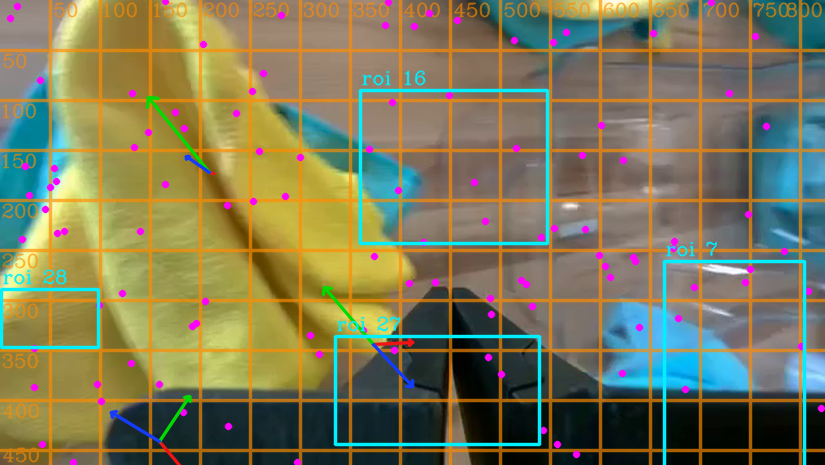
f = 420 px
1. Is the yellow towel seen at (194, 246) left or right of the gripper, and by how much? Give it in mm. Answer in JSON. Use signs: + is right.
{"right_mm": -85}
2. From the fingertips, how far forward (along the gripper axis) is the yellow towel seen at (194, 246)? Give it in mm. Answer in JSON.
{"answer_mm": 34}
